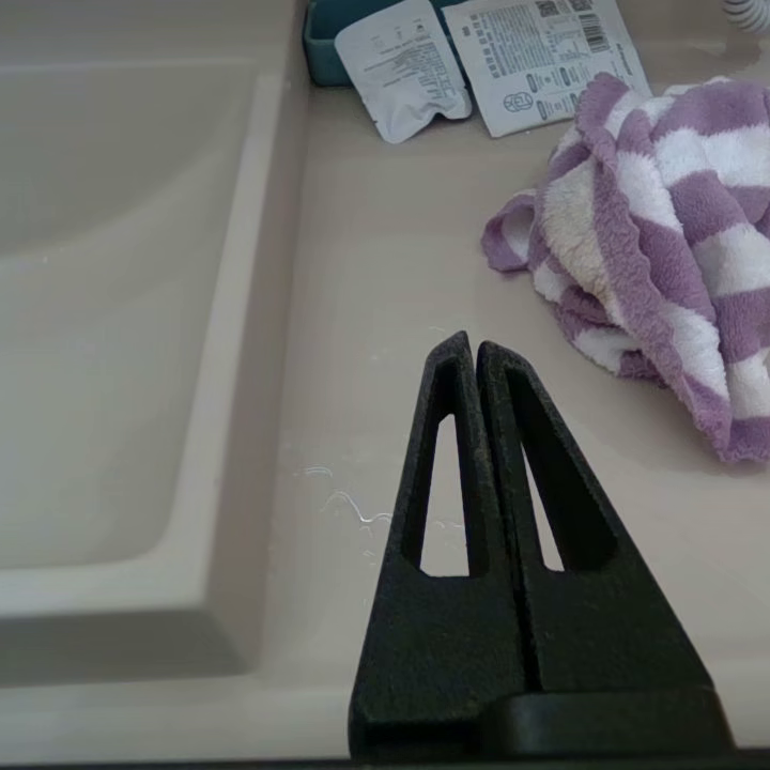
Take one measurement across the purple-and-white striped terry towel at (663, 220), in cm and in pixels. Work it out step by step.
Actual size ≈ 13.4 cm
Opposite edges: (625, 376), (697, 85)
Size in the image = √((697 − 625)² + (376 − 85)²) = 300 px
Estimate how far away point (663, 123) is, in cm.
29.7
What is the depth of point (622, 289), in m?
0.280
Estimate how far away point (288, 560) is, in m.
0.272
